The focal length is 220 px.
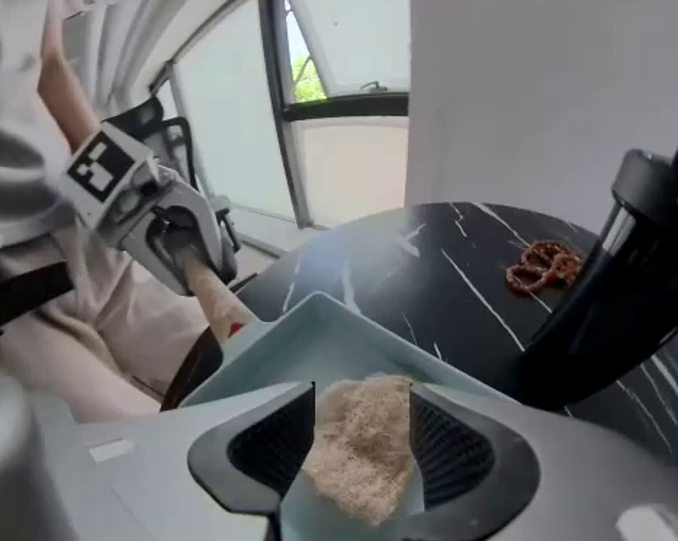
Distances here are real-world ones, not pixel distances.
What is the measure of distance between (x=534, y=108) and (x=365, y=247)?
1.948 feet

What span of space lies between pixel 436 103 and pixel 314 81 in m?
1.13

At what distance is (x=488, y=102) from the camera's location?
1.391ft

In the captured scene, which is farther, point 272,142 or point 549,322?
point 272,142

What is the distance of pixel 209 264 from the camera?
0.24 m

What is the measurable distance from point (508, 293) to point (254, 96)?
1762 mm

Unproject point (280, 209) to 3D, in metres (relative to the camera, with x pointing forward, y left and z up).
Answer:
(1.760, 0.480, 0.500)

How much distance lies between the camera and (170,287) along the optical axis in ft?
0.70

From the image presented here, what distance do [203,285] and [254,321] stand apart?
0.236 ft

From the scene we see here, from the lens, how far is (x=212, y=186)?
7.518 feet

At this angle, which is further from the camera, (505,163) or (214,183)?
(214,183)

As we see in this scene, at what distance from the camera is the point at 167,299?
1.028 ft

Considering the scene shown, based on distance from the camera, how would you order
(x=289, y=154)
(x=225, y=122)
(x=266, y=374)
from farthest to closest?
(x=225, y=122), (x=289, y=154), (x=266, y=374)

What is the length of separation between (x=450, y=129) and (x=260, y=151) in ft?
4.66

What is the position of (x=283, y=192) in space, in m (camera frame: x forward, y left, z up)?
(1.611, 0.423, 0.594)

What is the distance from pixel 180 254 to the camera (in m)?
0.25

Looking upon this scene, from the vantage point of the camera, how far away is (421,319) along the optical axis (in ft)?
0.70

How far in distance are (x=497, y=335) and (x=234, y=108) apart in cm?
204.6

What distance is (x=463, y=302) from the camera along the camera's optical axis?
0.22 m

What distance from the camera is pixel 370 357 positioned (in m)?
0.19

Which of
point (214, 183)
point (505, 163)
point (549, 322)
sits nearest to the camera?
point (549, 322)

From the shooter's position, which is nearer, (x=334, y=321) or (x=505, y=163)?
(x=334, y=321)

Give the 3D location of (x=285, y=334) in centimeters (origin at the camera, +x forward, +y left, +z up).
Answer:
(19.6, 5.0, -5.8)
